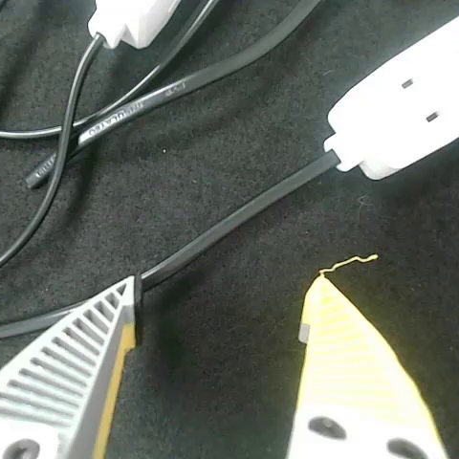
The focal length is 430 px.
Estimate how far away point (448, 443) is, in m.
0.137
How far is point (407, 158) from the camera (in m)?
0.127
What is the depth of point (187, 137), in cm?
15.4
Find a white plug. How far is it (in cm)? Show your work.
Location: (132, 21)
Edges: (88, 24), (164, 24)
Size in the image = 164 - 88 = 76 px
Real size ~ 2.6 cm
Depth = focal length * real size / size in the image = 430 * 2.6 / 76 = 14.7 cm
